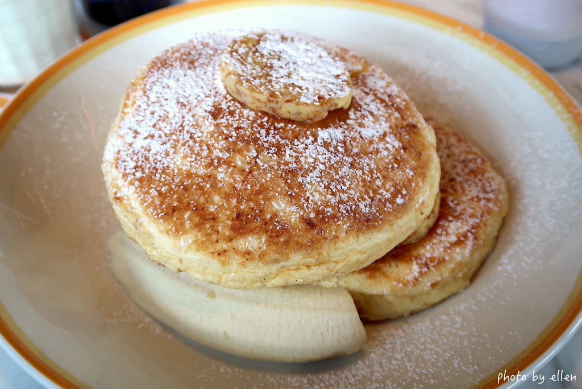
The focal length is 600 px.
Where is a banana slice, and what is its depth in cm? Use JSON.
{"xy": [243, 312], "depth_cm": 22.2}
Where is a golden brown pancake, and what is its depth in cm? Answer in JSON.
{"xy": [265, 173], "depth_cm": 21.8}
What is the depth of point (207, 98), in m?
0.240
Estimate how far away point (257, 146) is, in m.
0.224
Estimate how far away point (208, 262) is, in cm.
20.7
